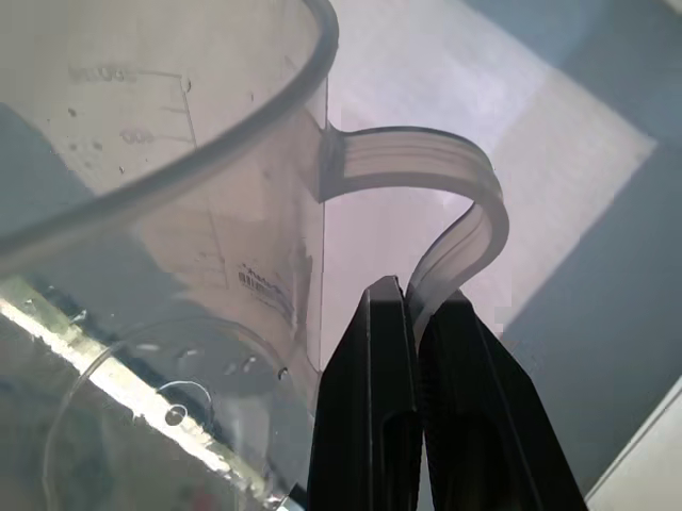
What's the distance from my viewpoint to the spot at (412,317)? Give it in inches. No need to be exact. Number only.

3

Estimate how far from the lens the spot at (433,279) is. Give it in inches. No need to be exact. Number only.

3

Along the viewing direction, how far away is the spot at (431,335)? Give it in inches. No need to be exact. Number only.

3

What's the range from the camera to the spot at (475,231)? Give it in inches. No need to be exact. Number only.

3

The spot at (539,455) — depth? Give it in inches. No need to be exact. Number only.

2

